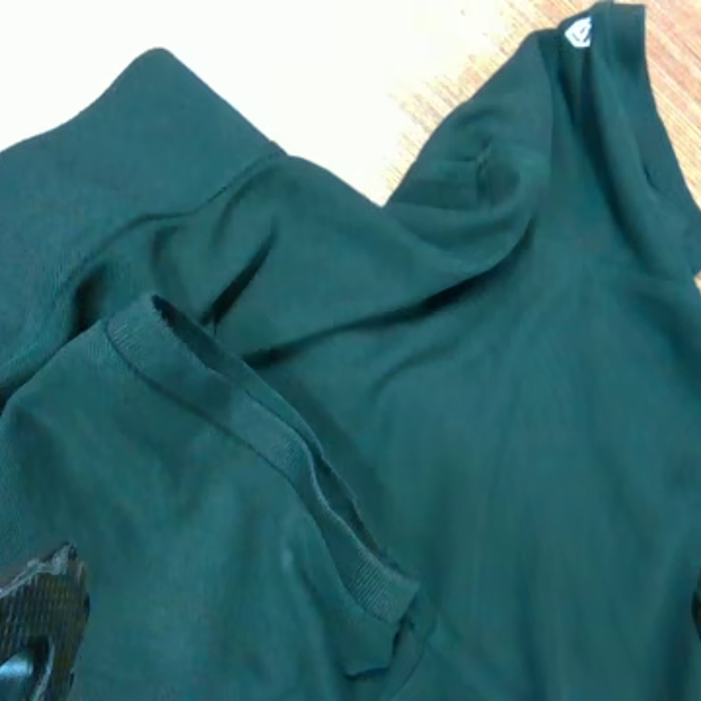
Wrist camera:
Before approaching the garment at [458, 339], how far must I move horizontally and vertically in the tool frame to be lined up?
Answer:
You'd move 1.0in to the right and 1.6in down.
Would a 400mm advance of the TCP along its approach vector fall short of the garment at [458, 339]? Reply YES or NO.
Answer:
NO
